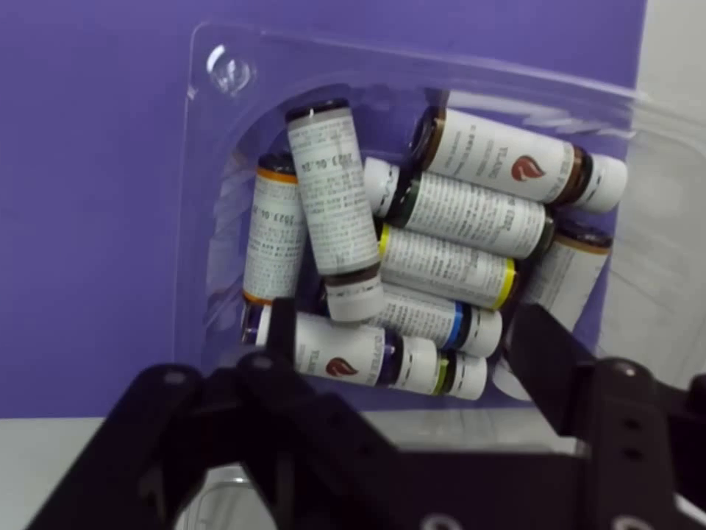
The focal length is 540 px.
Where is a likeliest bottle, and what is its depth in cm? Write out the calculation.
Location: (357, 354)
Edge pixels: (385, 386), (394, 332)
Apparent size = √((394 − 385)² + (386 − 332)²) = 55 px
Real size ≈ 2.2 cm
Distance from the camera = focal length × real size / apparent size = 540 × 2.2 / 55 = 21.6 cm
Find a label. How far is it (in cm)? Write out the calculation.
Location: (321, 133)
Edge pixels: (317, 114), (351, 271)
Apparent size = √((351 − 317)² + (271 − 114)²) = 161 px
Real size ≈ 5.4 cm
Distance from the camera = focal length × real size / apparent size = 540 × 5.4 / 161 = 18.1 cm
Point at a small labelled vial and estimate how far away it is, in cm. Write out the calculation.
Location: (474, 149)
Edge pixels: (510, 193), (528, 131)
Apparent size = √((528 − 510)² + (193 − 131)²) = 65 px
Real size ≈ 2.3 cm
Distance from the camera = focal length × real size / apparent size = 540 × 2.3 / 65 = 19.1 cm
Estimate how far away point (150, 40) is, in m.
0.209
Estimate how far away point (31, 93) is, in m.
0.218
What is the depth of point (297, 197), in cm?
20.3
